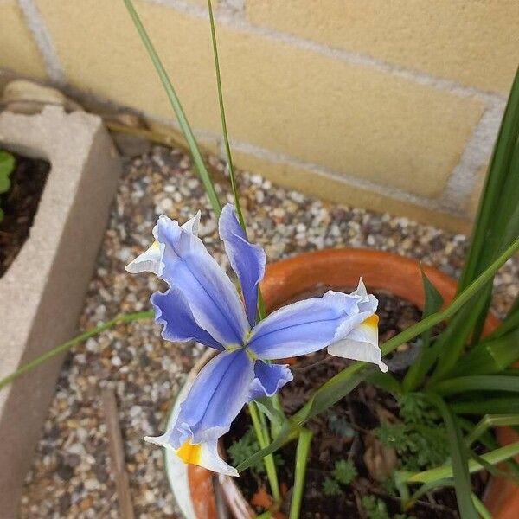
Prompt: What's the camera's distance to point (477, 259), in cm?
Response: 53.0 cm, roughly.

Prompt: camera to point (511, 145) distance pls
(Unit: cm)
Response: 49.4 cm.

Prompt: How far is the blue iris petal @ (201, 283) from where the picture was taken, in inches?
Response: Estimated at 16.8 in.

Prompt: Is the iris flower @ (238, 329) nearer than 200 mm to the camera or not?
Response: Nope

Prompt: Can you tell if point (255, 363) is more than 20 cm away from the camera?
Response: Yep

